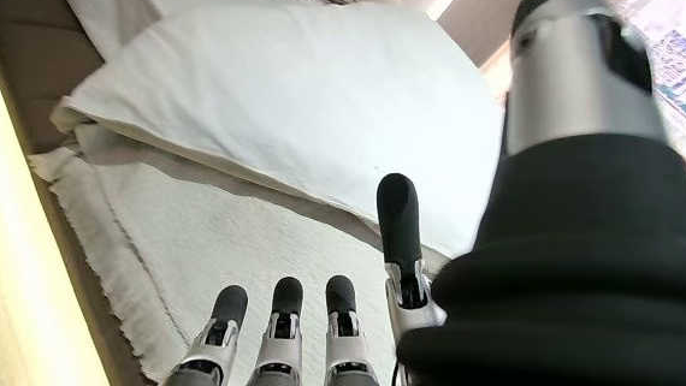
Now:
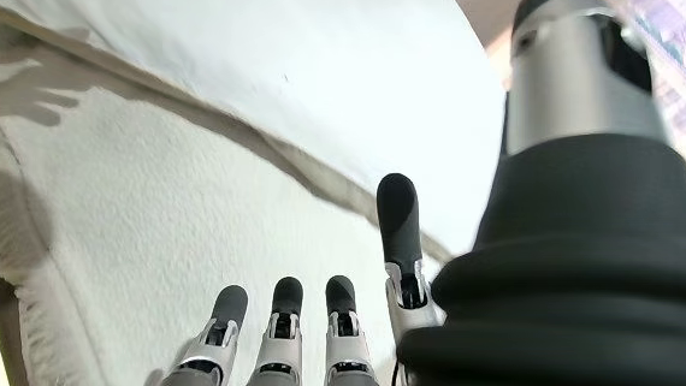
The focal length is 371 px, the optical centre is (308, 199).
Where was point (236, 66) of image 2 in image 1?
[330, 157]
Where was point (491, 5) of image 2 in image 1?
[470, 36]
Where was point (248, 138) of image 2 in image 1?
[347, 221]
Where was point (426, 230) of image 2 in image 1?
hidden
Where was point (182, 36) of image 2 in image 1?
[281, 134]
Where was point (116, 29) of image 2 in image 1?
[225, 134]
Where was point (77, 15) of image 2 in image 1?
[189, 123]
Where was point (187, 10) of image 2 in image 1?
[279, 109]
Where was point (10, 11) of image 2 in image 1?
[127, 123]
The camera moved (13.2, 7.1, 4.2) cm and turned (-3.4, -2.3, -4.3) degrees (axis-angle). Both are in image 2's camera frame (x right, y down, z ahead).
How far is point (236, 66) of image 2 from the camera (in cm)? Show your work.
Match in image 1: (330, 157)
Lens distortion: small
Corrected for the turn = (330, 157) rotated by (3.4, 2.3, 4.3) degrees = (349, 137)
Disparity in x = 349 − 236 = 113 px
Pixels from centre = 349 − 308 = 41 px
Depth = (focal length × move right − pixels from centre × move ahead) / disparity = (371 × 13.2 − 41 × 4.2) / 113 = (4897.2 − 172.2) / 113 = 4725 / 113 = 41.8 cm
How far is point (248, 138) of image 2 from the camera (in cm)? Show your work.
Match in image 1: (347, 221)
Lens distortion: small
Corrected for the turn = (347, 221) rotated by (3.4, 2.3, 4.3) degrees = (361, 202)
Disparity in x = 361 − 248 = 113 px
Pixels from centre = 361 − 308 = 53 px
Depth = (focal length × move right − pixels from centre × move ahead) / disparity = (371 × 13.2 − 53 × 4.2) / 113 = (4897.2 − 222.6) / 113 = 4674.6 / 113 = 41.4 cm
